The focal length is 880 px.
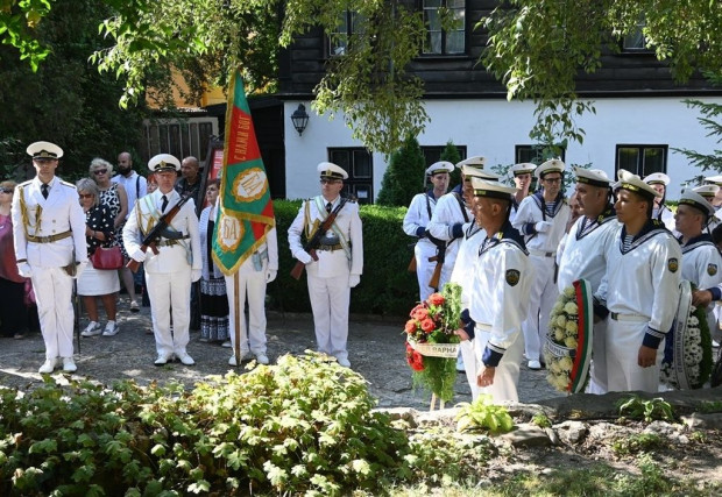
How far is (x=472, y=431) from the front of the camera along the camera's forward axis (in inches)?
201

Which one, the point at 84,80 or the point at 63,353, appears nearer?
the point at 63,353

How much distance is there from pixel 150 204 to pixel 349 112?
2.38 m

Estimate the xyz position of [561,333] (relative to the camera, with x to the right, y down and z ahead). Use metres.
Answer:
(1.31, 0.55, 5.75)

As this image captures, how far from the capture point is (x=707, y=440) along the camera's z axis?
5.14 m

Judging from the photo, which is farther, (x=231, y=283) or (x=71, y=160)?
(x=71, y=160)

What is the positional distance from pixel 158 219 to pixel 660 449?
6.08 metres

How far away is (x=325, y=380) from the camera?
487cm

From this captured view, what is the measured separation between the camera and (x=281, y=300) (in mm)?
12016

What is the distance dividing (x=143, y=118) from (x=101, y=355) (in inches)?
433

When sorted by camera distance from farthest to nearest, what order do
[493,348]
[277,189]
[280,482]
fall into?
1. [277,189]
2. [493,348]
3. [280,482]

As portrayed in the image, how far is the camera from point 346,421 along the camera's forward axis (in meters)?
4.53

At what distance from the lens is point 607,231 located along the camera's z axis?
6.43 meters

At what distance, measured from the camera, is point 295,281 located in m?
12.0

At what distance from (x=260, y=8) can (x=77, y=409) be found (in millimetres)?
7953

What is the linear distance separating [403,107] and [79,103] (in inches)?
294

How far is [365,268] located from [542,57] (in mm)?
5479

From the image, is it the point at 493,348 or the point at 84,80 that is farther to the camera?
the point at 84,80

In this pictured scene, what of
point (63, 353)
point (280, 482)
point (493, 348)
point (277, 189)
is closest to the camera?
point (280, 482)

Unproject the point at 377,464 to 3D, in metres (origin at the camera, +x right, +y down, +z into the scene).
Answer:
(0.09, 1.10, 4.48)

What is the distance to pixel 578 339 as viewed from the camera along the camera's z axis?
18.6 ft

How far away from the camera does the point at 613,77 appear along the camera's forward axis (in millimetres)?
17344

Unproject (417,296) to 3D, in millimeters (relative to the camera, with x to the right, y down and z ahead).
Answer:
(740, 625, 11578)
